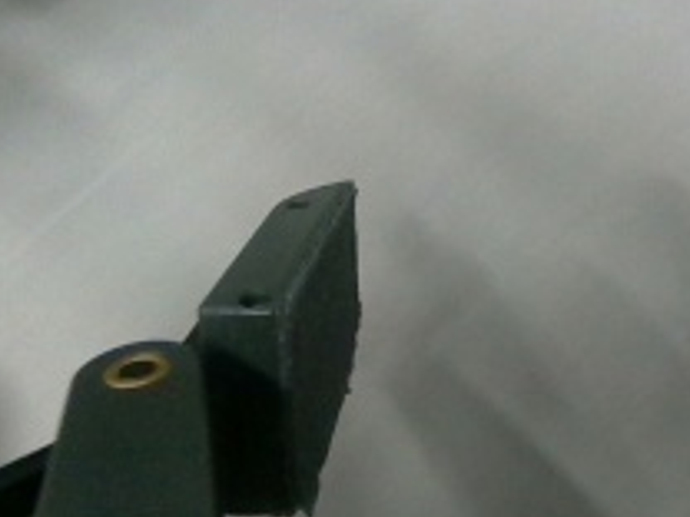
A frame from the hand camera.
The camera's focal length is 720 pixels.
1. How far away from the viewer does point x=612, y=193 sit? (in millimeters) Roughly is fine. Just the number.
132
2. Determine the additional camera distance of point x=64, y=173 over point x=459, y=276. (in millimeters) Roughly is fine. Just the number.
25
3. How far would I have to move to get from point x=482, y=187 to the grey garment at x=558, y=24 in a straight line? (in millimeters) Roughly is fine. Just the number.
44
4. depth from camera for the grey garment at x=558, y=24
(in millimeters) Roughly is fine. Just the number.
150
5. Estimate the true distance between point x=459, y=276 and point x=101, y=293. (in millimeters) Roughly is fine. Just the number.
67
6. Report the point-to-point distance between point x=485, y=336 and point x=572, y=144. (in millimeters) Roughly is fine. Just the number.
43
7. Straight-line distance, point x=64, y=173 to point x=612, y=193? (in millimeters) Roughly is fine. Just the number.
110
